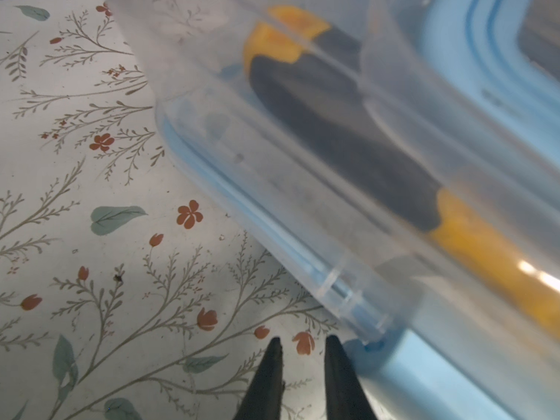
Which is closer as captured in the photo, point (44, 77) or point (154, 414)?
point (154, 414)

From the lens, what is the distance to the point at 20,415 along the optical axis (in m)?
0.137

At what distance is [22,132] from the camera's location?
18.9 cm

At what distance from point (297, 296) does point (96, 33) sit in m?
0.251

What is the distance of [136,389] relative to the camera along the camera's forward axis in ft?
0.451

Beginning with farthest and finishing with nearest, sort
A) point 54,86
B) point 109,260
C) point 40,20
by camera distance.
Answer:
point 40,20 > point 54,86 > point 109,260

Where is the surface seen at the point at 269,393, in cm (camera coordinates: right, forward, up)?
(-0.2, 6.8, -4.6)

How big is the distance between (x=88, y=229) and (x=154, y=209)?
0.039m

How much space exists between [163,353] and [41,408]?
0.060m

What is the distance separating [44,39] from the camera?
0.216 m

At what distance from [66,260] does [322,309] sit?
152mm

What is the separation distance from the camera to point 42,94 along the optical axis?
19.9 cm

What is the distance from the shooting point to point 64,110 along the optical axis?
19.4 centimetres

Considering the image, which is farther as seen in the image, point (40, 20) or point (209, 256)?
point (40, 20)

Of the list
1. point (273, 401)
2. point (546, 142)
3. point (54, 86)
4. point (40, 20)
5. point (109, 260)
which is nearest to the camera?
point (546, 142)

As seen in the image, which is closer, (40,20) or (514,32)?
(514,32)

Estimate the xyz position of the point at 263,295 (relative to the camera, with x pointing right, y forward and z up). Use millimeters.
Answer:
(-9, 149, -47)

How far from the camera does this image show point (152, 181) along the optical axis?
0.571 ft

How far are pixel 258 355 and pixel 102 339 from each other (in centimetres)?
8.5

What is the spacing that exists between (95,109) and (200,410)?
19.7 centimetres

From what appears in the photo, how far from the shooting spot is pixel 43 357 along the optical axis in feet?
0.474

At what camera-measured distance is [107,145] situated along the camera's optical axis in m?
0.184

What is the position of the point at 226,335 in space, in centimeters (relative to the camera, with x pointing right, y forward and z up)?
(-2.9, 14.3, -6.5)
